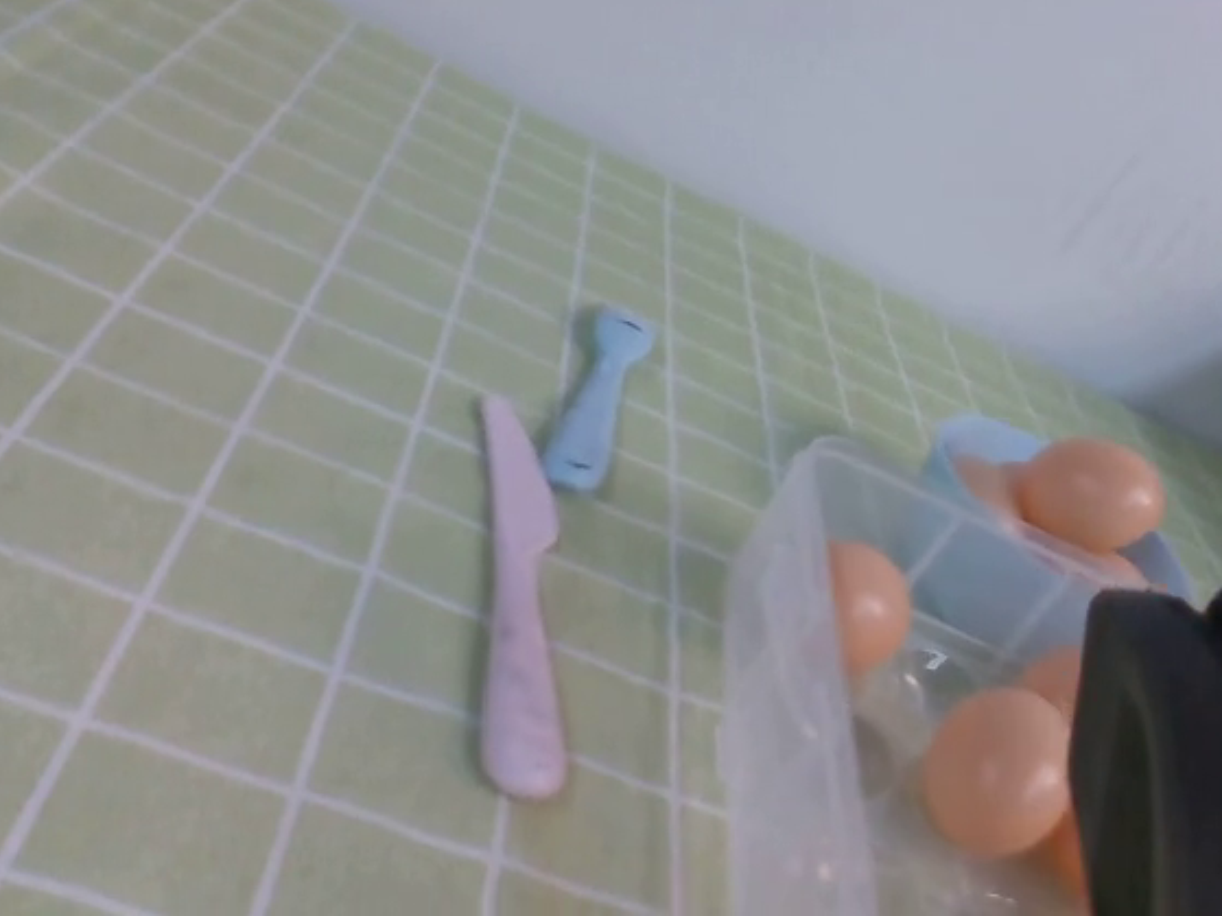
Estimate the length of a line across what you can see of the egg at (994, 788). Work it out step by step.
Actual size: about 4.6 cm
Edge pixels: (994, 689), (994, 855)
Size in pixels = 855 - 689 = 166 px
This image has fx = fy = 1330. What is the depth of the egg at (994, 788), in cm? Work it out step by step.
Depth = focal length * actual size / size in pixels = 1330 * 4.6 / 166 = 36.9 cm
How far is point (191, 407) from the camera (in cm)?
39.4
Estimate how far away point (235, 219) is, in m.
0.497
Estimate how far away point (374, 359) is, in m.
0.464
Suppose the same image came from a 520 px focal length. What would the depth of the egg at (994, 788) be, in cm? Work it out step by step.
Depth = focal length * actual size / size in pixels = 520 * 4.6 / 166 = 14.4 cm
